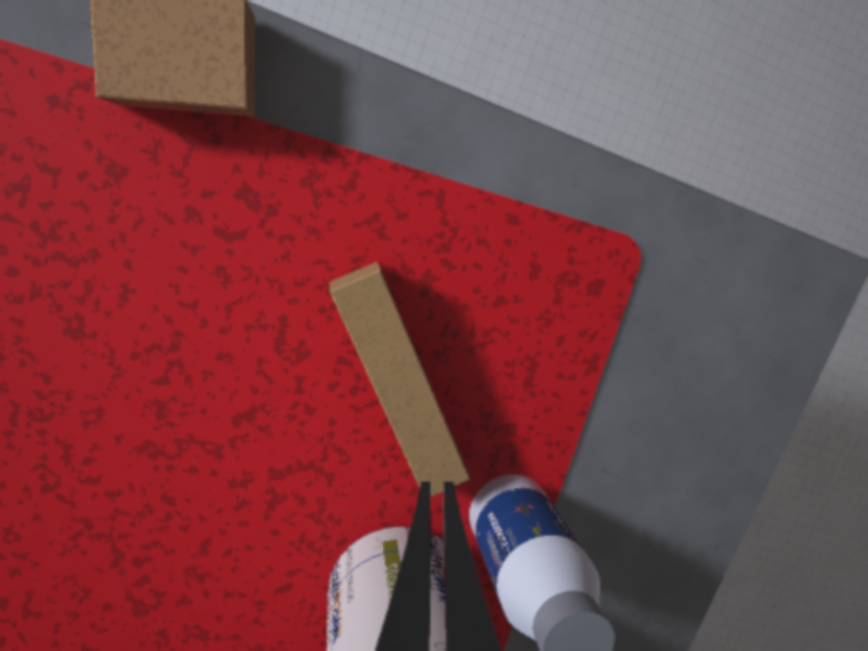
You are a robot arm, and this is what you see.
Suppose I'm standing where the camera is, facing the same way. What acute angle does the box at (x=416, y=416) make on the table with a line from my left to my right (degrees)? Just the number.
68
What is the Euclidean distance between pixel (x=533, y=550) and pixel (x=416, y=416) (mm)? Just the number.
79
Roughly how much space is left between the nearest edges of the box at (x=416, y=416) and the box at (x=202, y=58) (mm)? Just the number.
82
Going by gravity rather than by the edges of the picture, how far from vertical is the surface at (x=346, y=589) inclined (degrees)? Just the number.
0
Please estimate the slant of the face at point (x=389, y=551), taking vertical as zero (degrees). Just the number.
0
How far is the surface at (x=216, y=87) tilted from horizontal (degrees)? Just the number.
0
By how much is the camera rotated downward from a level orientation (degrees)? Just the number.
74
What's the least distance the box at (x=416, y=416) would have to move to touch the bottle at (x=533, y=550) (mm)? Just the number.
24
